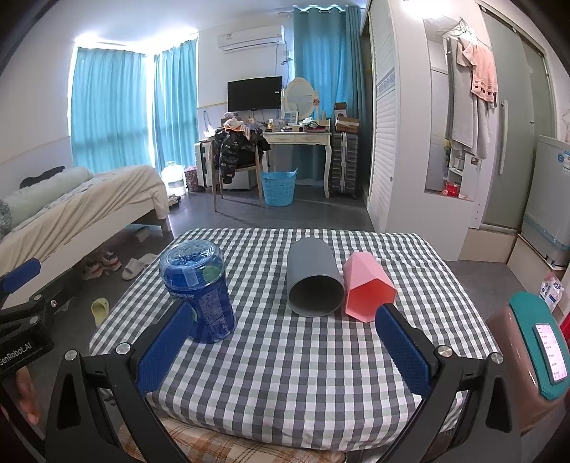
- Cutting the print down the middle and keeping only the right piece, would you still have most of the blue bottle at (192, 269)?
= no
- If the left arm grips the blue basket at (278, 183) across its width and the right arm grips the blue bottle at (192, 269) the same way, which arm's gripper is open wider, left arm or right arm?
= left arm
- If the length of the blue bottle at (192, 269) is found by multiplying the length of the blue basket at (278, 183) by some factor, would a factor bigger than 1 be wrong?
= yes
